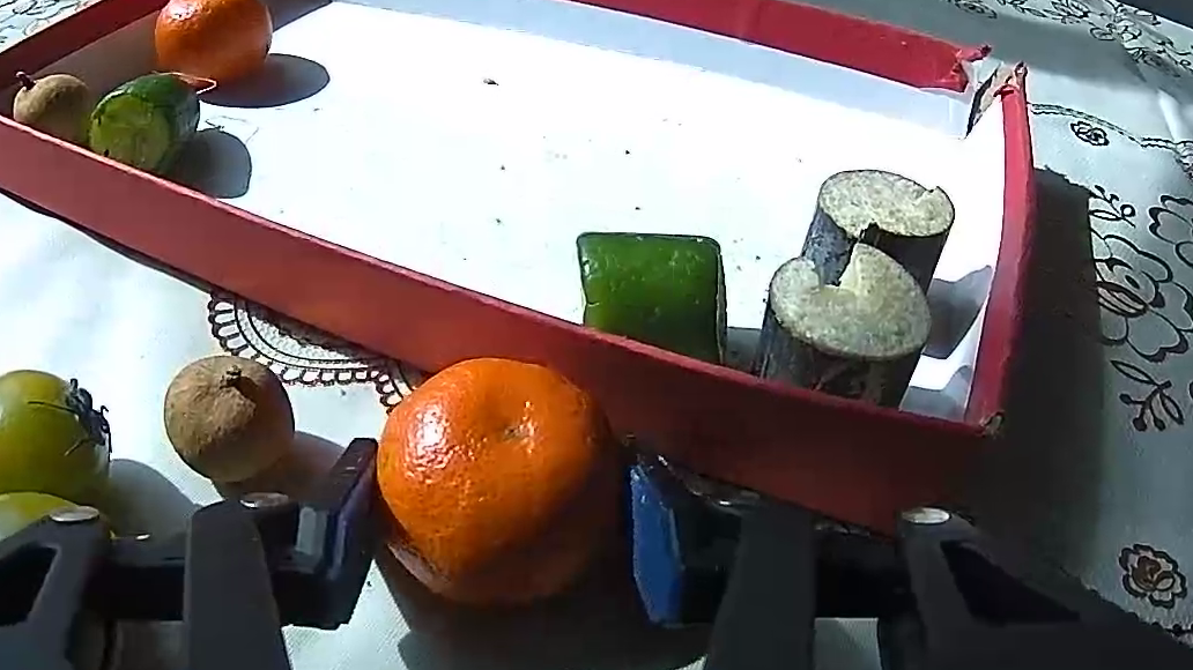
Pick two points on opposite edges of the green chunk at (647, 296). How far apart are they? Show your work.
Real size ≈ 3.0 cm
Opposite edges: (582, 295), (725, 299)
Size in pixels = √((725 - 582)² + (299 - 295)²) = 143 px
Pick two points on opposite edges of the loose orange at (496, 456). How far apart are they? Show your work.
Real size ≈ 4.2 cm
Opposite edges: (493, 358), (503, 605)
Size in pixels = √((503 - 493)² + (605 - 358)²) = 247 px
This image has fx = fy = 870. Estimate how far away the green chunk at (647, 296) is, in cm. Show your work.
Distance from the camera = focal length · real size / size in pixels = 870 · 3.0 / 143 = 18.3 cm
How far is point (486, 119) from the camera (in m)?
0.288
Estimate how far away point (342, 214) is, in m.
0.246
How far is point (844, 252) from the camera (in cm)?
19.2
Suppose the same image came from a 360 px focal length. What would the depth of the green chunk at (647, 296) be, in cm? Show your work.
Distance from the camera = focal length · real size / size in pixels = 360 · 3.0 / 143 = 7.6 cm
